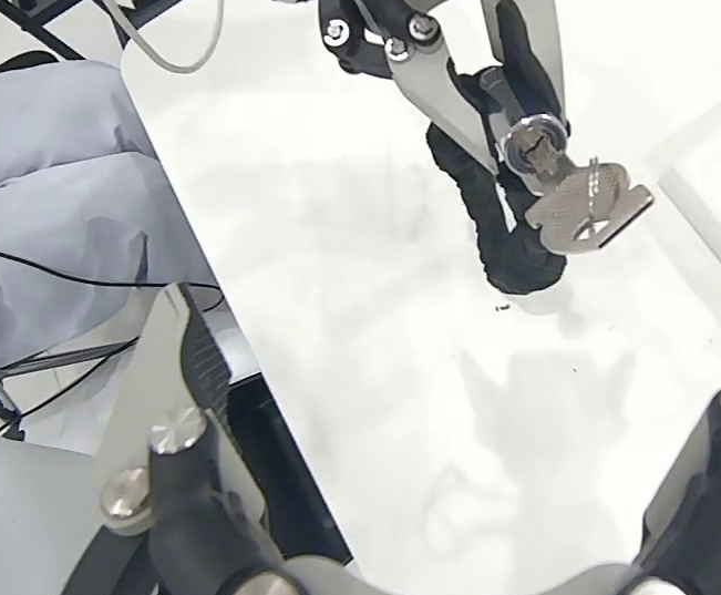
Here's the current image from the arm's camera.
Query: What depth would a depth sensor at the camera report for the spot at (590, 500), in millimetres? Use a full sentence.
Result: The spot at (590, 500) lies at roughly 403 millimeters from the camera.
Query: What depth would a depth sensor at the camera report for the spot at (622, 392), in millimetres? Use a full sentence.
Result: The spot at (622, 392) lies at roughly 407 millimeters from the camera.
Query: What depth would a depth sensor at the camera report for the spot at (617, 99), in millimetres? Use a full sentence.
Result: The spot at (617, 99) lies at roughly 443 millimeters from the camera.
